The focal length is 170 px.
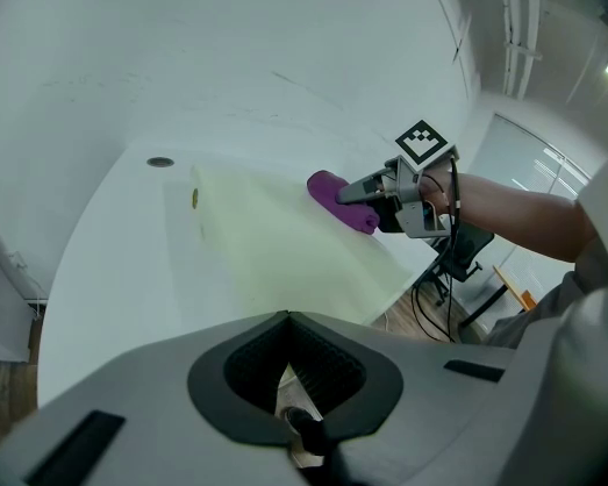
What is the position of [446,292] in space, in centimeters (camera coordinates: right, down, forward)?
(202.4, 72.1, 212.5)

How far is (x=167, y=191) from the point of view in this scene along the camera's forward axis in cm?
26.8

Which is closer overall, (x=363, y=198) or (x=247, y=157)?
(x=363, y=198)

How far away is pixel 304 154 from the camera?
69.4 cm

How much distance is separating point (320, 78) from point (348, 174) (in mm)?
539

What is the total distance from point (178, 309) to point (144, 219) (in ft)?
0.522

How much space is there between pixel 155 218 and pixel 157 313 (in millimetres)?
157

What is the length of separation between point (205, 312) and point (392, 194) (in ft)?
0.945

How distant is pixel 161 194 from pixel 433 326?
7.981 ft

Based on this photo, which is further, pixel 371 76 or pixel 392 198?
pixel 371 76

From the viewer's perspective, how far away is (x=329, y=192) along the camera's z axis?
1.021ft

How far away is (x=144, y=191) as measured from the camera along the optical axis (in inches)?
9.35

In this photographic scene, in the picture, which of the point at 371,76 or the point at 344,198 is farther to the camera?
the point at 371,76

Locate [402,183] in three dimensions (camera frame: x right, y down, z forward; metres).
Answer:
(0.132, -0.077, 0.211)

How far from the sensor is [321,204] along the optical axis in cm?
32.5

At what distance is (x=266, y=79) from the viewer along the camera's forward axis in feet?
1.352

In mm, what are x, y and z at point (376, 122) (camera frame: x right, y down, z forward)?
(395, -627, 784)

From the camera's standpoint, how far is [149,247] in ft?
0.577

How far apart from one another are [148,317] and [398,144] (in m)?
0.358

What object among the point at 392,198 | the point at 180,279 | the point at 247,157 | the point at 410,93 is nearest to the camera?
the point at 180,279

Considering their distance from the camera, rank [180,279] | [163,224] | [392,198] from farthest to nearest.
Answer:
[392,198] > [163,224] > [180,279]

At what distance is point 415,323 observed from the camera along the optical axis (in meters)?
1.574

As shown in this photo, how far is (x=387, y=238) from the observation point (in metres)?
0.498
